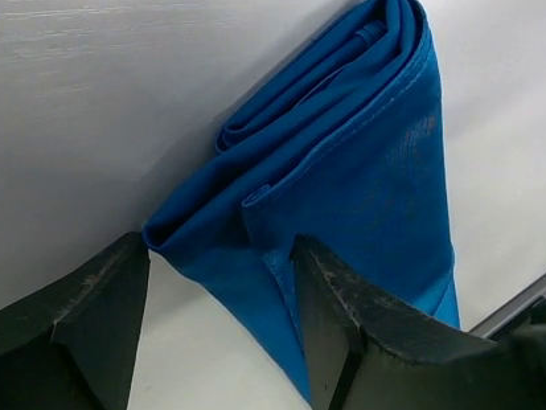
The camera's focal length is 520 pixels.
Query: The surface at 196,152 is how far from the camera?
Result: 14.5 cm
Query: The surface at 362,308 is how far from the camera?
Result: 9.0 cm
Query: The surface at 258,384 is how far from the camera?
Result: 24.5 cm
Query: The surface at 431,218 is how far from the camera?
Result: 21.8 cm
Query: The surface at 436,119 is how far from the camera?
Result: 17.9 cm
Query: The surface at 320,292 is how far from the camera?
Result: 10.1 cm
